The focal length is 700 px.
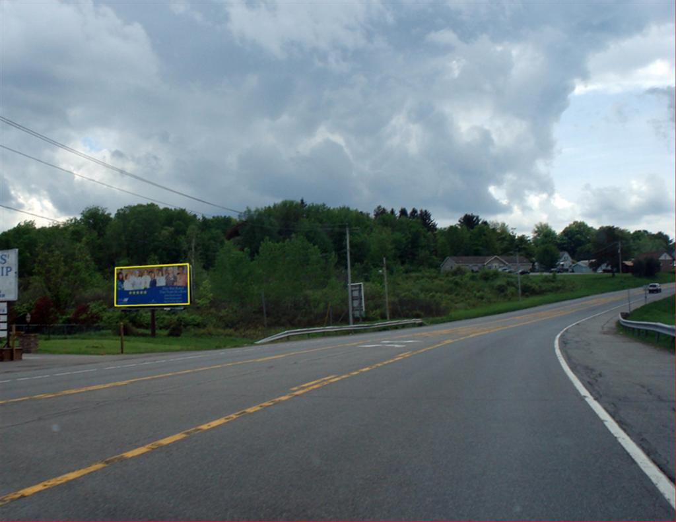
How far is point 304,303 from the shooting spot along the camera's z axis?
76.1 metres

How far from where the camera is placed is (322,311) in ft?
242

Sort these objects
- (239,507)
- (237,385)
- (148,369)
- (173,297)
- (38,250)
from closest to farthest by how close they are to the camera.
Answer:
(239,507), (237,385), (148,369), (173,297), (38,250)

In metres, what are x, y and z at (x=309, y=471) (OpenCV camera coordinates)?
(-0.30, 2.18, 7.25)

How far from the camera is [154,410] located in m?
11.3

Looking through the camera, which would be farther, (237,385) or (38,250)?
(38,250)

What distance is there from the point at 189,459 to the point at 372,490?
2.33m

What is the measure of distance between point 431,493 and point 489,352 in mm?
18308

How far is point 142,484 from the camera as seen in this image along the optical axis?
6.79 meters

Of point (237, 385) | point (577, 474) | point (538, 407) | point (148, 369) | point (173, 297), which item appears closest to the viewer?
point (577, 474)

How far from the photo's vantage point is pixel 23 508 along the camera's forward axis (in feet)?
20.1

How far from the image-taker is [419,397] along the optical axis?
41.6 feet

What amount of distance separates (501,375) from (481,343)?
13272 millimetres

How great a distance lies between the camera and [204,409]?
11.5 metres

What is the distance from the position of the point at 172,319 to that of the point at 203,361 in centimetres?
4163

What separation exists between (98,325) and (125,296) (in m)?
7.28

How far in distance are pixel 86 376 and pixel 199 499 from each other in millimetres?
13020

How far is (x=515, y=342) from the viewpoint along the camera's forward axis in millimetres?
29922

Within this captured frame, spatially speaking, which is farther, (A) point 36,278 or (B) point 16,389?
(A) point 36,278

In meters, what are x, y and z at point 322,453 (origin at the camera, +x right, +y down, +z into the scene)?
(-0.18, 2.22, 8.06)

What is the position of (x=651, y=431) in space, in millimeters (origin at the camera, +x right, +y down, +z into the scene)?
(4200, 2288, 9375)

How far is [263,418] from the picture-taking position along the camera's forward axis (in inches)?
413

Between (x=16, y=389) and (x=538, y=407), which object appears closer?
(x=538, y=407)
